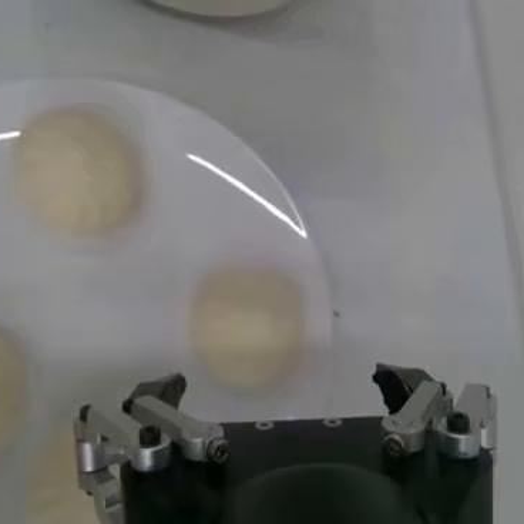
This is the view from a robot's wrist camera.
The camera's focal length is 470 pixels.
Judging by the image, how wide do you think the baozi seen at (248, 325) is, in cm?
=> 8.8 centimetres
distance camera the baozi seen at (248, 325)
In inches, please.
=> 13.6 inches
